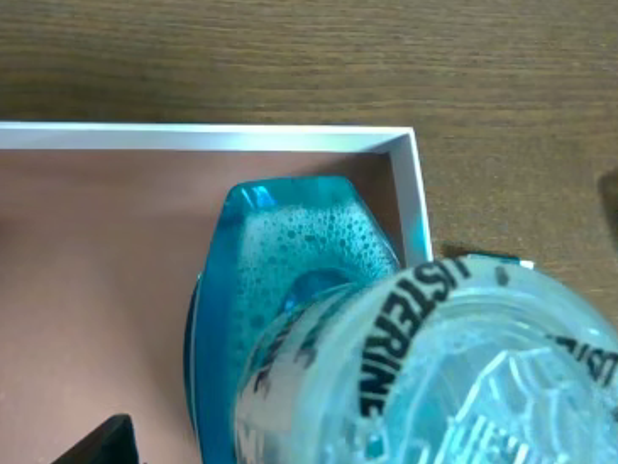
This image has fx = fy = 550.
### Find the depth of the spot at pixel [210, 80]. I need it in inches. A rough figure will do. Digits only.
9

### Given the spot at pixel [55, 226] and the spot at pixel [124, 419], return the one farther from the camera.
spot at pixel [55, 226]

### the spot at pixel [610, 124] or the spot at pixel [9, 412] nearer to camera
spot at pixel [9, 412]

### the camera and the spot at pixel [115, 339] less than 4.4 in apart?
no

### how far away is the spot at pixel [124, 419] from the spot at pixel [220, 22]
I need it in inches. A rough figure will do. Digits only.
8

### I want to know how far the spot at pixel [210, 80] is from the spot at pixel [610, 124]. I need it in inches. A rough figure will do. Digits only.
8

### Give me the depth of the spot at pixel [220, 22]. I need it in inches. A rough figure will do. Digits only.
10

